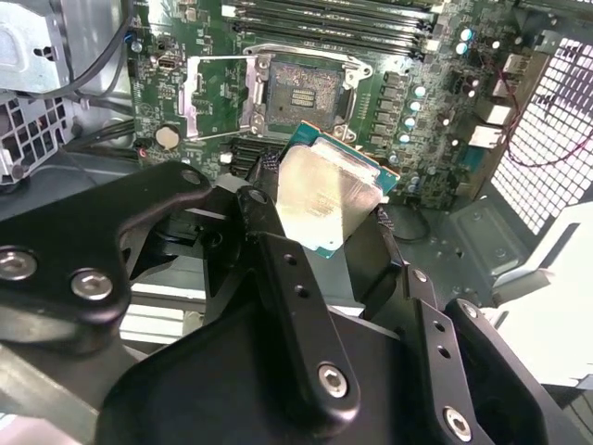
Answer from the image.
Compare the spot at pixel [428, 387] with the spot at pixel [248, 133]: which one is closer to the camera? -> The spot at pixel [428, 387] is closest.
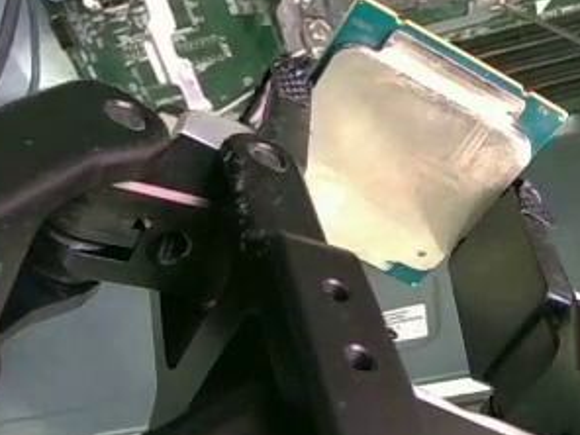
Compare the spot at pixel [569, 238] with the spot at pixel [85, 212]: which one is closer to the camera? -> The spot at pixel [85, 212] is closest.
